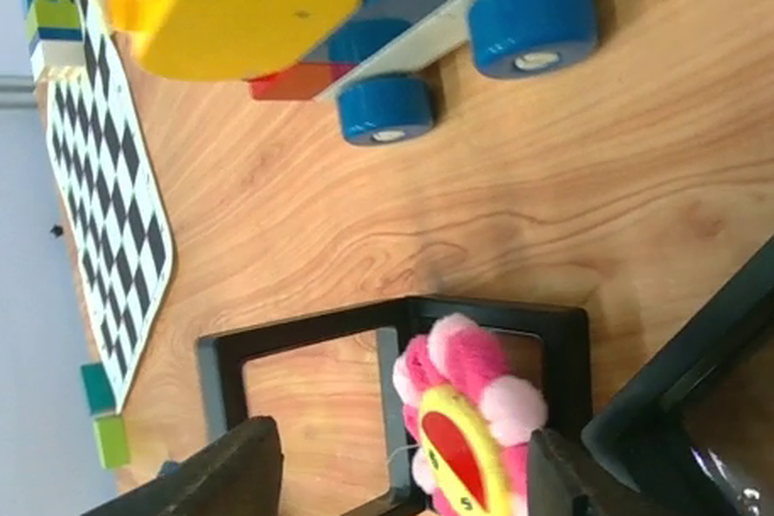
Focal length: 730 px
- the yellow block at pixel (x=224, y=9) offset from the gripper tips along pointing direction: 57 mm
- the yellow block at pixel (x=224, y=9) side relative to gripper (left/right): left
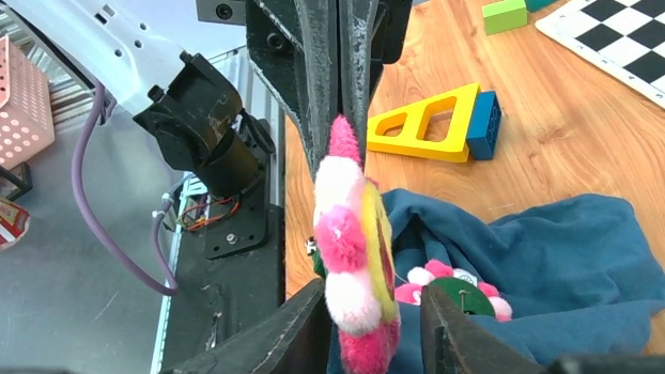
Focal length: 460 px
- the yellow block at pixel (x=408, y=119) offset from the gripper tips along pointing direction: 319 mm
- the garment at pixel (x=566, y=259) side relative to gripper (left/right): right
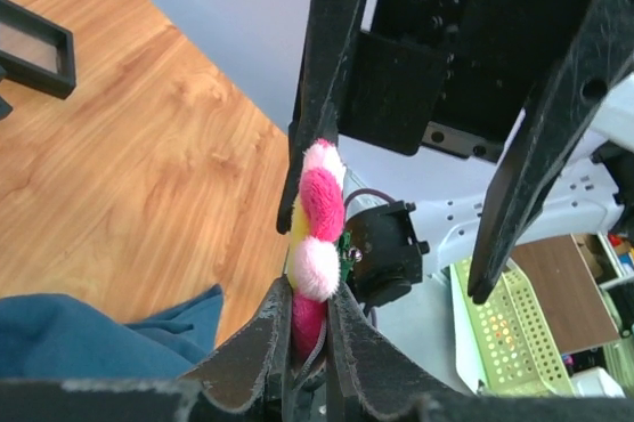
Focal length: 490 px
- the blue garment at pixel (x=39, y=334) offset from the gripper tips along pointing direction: 28 mm
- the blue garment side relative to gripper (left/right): left
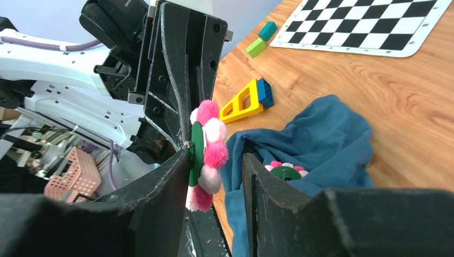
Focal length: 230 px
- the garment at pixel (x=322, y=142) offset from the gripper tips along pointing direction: 118 mm
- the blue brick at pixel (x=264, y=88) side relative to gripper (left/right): right
